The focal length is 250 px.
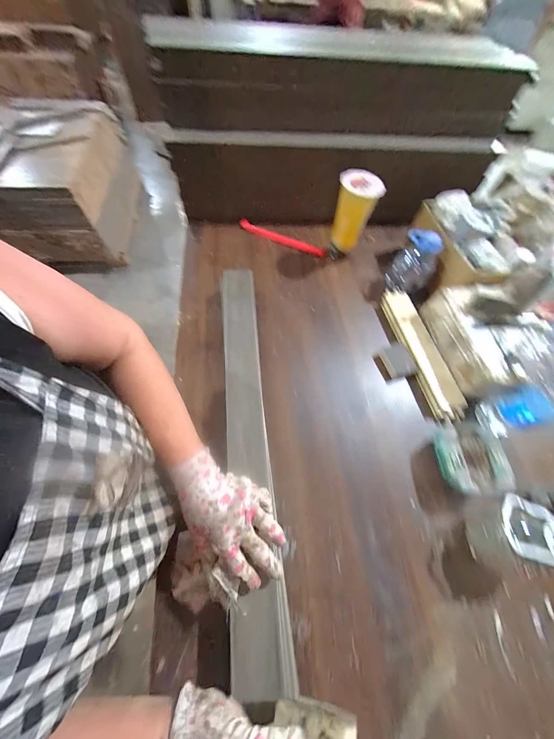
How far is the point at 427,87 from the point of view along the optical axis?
58.4cm

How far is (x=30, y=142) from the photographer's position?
148.2 cm

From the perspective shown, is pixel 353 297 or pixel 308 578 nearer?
pixel 308 578

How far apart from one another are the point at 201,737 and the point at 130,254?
6.784ft

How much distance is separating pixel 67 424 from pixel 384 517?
467 mm

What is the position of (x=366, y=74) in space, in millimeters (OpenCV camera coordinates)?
(196, -644, 545)

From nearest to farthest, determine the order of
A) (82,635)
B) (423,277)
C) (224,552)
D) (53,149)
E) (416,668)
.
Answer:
(82,635) < (224,552) < (416,668) < (423,277) < (53,149)

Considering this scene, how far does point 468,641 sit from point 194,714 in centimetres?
37.2

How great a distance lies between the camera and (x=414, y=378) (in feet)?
1.69

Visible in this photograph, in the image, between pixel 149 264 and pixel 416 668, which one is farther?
pixel 149 264

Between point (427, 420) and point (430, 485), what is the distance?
0.387 feet

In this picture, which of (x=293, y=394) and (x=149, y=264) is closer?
(x=293, y=394)

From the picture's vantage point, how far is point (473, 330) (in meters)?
0.48

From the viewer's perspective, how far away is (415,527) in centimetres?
41.2

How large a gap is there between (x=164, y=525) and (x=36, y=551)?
0.537ft

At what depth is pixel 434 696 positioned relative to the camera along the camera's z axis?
327 mm

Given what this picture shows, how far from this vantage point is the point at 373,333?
22.47 inches

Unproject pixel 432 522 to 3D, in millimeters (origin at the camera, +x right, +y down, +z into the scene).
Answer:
(257, 253, 413)

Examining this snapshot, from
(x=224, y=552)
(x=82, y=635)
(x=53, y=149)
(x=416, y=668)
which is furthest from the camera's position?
(x=53, y=149)

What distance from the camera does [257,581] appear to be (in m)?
0.30

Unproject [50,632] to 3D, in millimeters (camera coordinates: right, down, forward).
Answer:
(-158, 183, 174)

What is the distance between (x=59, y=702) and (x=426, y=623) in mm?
430

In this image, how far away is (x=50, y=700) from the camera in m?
0.18
